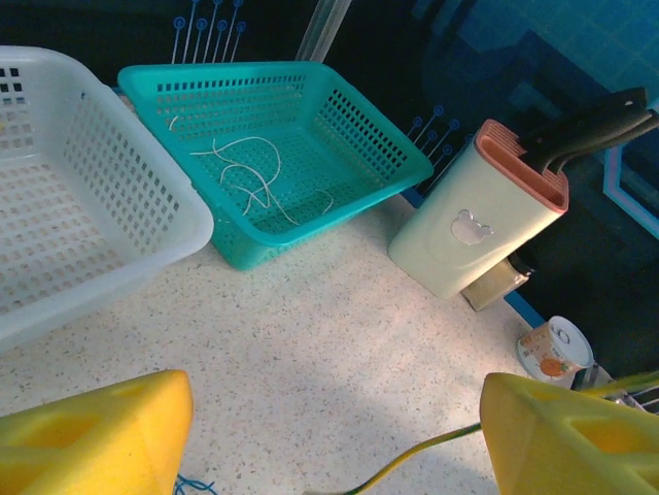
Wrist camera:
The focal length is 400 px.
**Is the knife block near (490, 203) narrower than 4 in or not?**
No.

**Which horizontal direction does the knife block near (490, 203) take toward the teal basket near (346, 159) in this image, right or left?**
left

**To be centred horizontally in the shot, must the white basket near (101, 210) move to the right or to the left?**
right

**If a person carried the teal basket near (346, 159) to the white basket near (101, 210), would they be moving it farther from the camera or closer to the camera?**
closer

